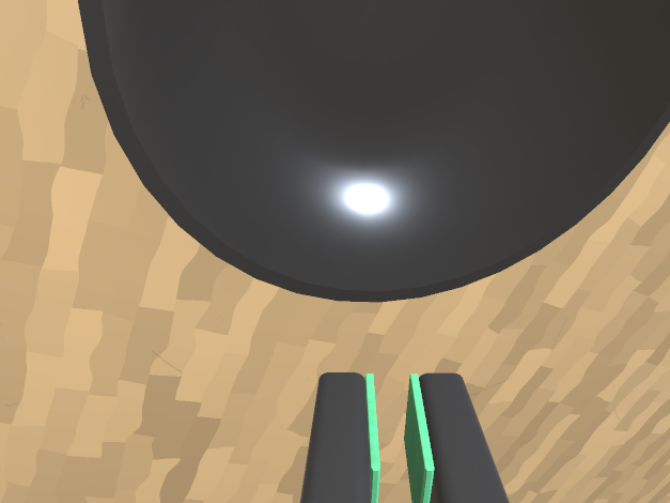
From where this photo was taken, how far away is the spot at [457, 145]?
It's 13.0 cm away.

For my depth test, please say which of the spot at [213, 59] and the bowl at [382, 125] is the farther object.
I think the bowl at [382, 125].

